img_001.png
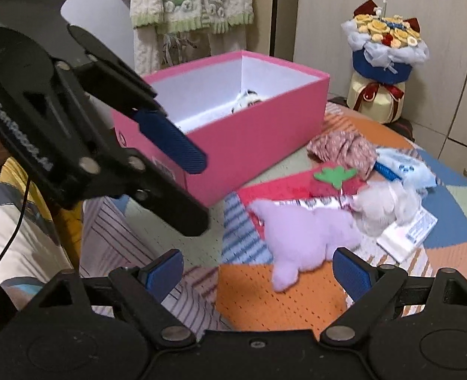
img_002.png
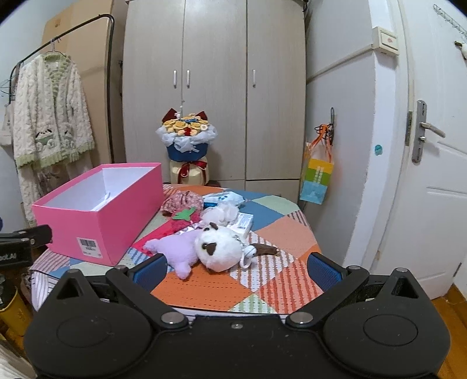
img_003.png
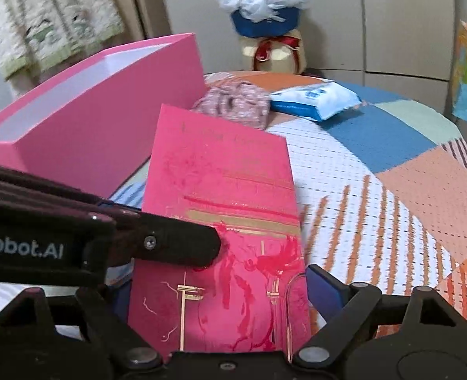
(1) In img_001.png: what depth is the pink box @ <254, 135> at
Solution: about 33.3 centimeters
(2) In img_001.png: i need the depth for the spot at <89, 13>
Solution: about 114.8 centimeters
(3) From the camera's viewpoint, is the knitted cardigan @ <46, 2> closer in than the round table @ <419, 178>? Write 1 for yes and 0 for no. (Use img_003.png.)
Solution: 0
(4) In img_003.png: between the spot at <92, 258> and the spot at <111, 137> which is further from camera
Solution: the spot at <111, 137>
